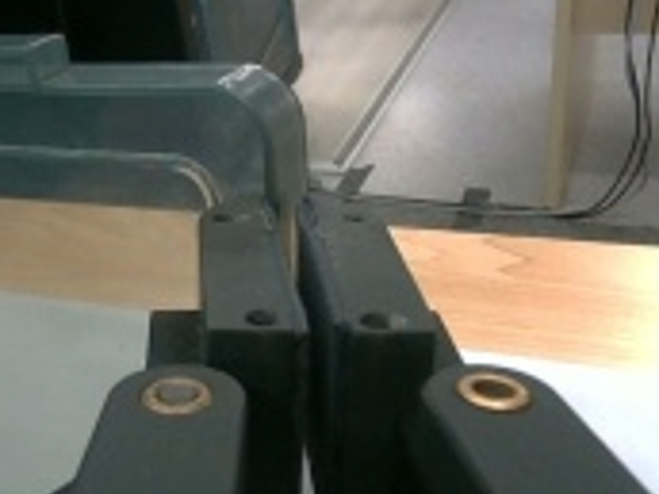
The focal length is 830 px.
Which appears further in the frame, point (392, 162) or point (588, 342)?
point (392, 162)

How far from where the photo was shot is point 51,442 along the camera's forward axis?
177 mm

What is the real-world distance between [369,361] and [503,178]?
169.4cm

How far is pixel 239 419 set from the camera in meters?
0.07

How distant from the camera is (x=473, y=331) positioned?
0.34m

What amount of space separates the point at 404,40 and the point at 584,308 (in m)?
2.14

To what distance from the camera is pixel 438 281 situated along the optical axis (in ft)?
1.20

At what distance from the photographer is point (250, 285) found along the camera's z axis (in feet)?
0.29

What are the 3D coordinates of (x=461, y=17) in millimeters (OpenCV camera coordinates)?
(368, -655, 2484)

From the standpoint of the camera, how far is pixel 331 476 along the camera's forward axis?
8.5cm

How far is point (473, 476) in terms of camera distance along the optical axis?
6.6cm

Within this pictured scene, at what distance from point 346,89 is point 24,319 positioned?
6.752 feet

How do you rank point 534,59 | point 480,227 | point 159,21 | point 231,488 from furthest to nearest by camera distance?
point 534,59 → point 480,227 → point 159,21 → point 231,488

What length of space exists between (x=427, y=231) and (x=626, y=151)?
4.803 ft

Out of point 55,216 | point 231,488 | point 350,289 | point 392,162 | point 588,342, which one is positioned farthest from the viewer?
point 392,162

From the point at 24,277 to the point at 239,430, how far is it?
0.354 feet

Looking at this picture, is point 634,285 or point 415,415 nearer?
point 415,415

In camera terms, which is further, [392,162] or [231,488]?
[392,162]

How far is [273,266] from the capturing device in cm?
9.4

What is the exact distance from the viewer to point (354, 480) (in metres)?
0.08

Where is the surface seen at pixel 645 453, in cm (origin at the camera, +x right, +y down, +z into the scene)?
(9.2, 6.1, 25.5)

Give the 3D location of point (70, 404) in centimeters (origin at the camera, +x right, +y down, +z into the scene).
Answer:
(-5.5, 3.4, 17.1)
